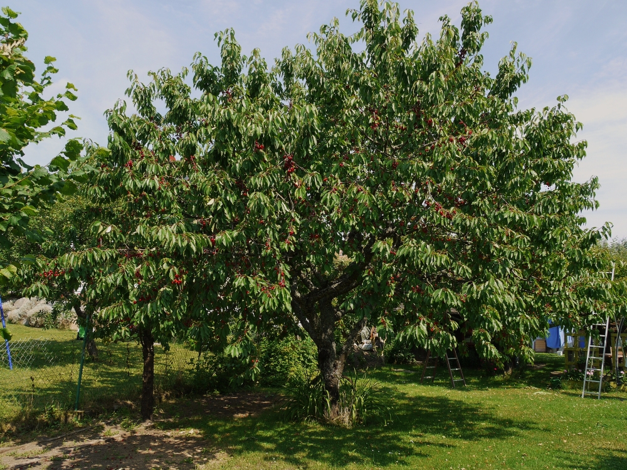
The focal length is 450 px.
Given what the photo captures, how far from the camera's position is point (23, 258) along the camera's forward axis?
3.62m

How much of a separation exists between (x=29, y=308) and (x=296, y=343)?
68.9 ft

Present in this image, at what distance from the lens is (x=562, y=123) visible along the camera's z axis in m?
8.25

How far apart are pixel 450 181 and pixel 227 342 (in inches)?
184

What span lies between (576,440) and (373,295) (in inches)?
209

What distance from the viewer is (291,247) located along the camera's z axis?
6.95m

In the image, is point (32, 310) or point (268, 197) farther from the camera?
point (32, 310)

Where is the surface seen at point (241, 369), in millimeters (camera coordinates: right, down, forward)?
(-2137, 4004, 13414)

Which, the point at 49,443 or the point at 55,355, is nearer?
the point at 49,443

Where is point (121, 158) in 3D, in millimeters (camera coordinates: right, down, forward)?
(-3052, -1214, 7180)

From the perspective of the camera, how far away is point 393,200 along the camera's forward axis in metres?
7.36

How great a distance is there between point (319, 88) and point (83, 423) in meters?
8.60

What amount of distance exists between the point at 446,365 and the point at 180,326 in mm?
15423

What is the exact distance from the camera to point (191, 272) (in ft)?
23.6

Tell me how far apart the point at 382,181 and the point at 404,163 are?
1.72 feet

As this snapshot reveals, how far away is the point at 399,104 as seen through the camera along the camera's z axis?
789 centimetres

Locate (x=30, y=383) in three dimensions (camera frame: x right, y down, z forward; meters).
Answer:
(-7.57, 3.98, 12.05)

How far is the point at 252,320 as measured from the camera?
7465 millimetres

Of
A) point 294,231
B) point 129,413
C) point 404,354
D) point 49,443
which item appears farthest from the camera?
point 404,354

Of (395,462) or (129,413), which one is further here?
(129,413)

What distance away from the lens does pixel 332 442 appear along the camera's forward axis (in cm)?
863

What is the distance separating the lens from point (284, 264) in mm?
7152

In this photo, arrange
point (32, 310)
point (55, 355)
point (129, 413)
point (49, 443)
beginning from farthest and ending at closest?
point (32, 310) → point (55, 355) → point (129, 413) → point (49, 443)
